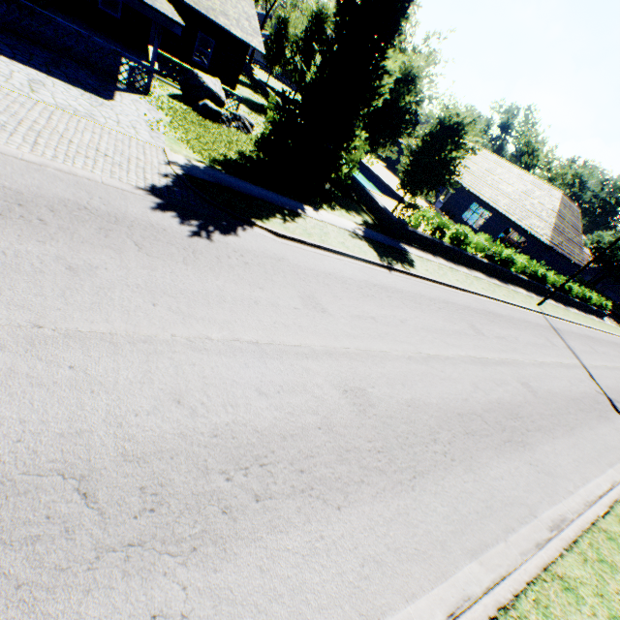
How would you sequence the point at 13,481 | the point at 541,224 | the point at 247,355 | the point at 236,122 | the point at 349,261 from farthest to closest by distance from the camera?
the point at 541,224
the point at 236,122
the point at 349,261
the point at 247,355
the point at 13,481

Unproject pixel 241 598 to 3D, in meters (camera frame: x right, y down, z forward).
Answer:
(-0.67, 2.83, 3.04)

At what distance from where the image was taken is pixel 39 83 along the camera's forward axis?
29.4 feet

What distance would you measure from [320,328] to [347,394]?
1.70 meters

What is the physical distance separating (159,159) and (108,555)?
9.57 metres

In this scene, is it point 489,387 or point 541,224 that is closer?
point 489,387

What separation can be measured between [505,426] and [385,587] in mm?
5837

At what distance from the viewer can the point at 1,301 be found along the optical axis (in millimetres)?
3941

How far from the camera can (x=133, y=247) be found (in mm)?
5871

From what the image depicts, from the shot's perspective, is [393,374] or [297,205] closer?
[393,374]

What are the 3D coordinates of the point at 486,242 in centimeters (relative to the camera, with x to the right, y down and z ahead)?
(1223, -466, 2145)

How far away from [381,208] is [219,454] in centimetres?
1580

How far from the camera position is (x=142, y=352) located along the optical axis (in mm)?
4406

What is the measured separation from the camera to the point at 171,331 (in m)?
4.91

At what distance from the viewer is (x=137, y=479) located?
10.9 feet

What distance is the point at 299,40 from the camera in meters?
26.7

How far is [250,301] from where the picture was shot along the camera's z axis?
21.1 ft

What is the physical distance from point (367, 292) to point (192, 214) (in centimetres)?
548

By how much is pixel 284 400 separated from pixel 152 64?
48.5 feet

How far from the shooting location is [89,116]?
9.02m

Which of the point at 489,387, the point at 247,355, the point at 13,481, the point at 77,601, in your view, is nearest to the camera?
the point at 77,601

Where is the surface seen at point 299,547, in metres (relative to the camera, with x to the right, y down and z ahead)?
(-0.12, 2.77, 3.61)
